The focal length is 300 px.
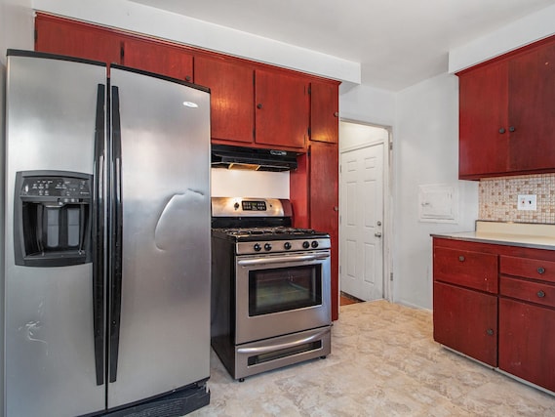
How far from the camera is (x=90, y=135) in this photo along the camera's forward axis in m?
1.41

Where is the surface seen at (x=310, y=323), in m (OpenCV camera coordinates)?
(0.24, 0.86, 2.25)

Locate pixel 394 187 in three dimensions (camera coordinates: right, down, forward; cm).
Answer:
(140, -26, 368)

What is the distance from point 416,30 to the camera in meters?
2.46

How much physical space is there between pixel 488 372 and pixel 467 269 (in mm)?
715

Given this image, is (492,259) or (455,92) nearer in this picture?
(492,259)

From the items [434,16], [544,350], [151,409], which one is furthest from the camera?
[434,16]

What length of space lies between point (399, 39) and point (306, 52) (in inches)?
30.8

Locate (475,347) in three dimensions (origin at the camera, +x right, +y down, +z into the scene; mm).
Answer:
(1439, 1010, 2255)

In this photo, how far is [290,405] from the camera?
69.8 inches

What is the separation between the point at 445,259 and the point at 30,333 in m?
2.73

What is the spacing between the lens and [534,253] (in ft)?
6.45

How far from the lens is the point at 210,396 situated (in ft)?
5.94

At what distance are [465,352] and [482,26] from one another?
252cm

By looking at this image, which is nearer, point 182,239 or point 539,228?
point 182,239

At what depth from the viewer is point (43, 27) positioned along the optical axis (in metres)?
1.89

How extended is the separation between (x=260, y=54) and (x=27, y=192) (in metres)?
2.02

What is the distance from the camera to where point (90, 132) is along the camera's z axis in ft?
4.63

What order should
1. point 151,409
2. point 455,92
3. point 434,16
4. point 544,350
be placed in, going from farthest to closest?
point 455,92, point 434,16, point 544,350, point 151,409

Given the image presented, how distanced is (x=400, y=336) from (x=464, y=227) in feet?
4.08

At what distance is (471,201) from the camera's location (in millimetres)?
2976

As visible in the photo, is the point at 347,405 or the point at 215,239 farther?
the point at 215,239

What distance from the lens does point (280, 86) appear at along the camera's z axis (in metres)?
2.69
